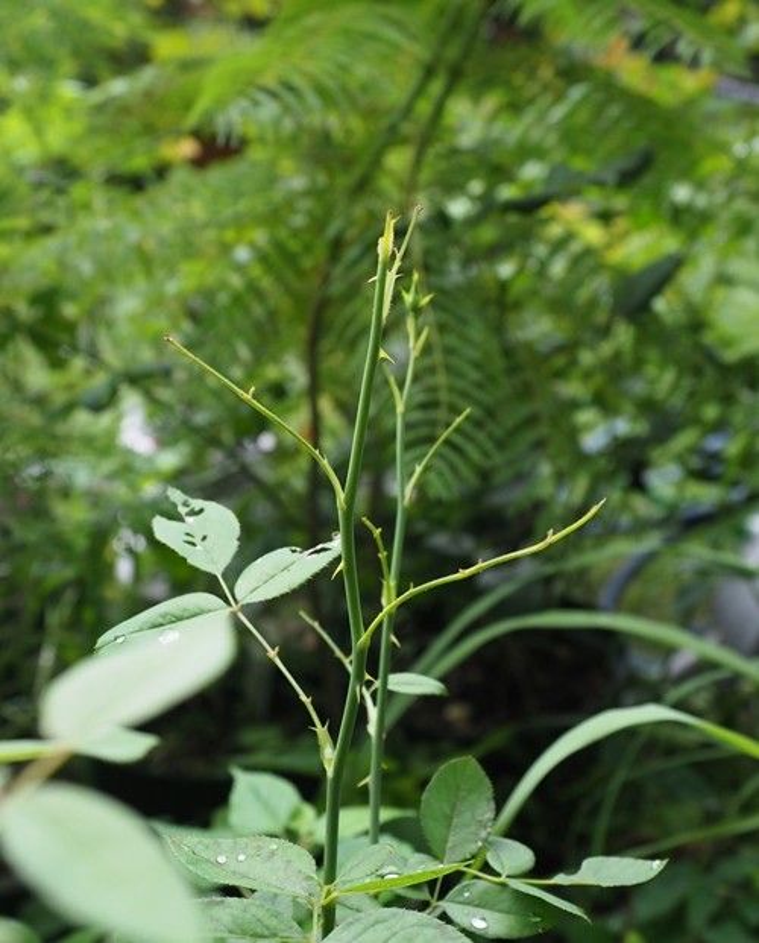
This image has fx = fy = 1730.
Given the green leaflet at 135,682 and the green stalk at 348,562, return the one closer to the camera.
the green leaflet
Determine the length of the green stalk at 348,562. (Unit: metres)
around 0.245 m
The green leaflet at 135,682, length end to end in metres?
around 0.051 m
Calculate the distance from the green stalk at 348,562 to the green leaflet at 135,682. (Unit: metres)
around 0.188 m
